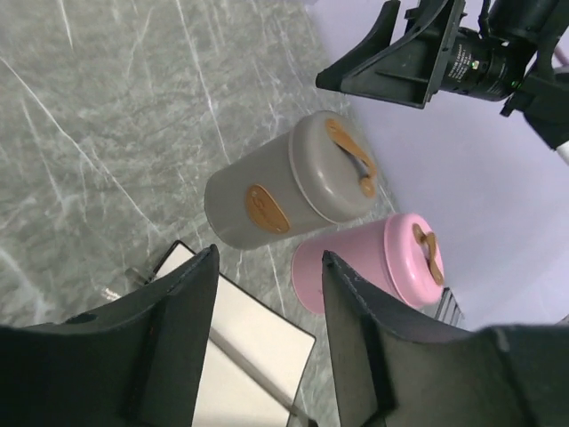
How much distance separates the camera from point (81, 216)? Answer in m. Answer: Close to 0.300 m.
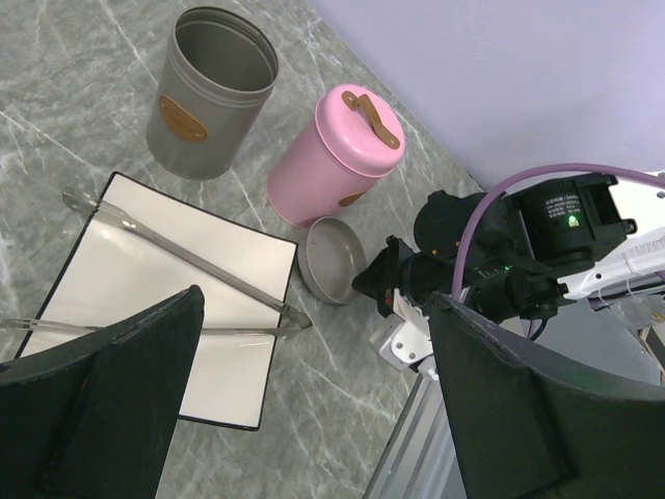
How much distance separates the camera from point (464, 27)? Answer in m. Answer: Close to 0.684 m.
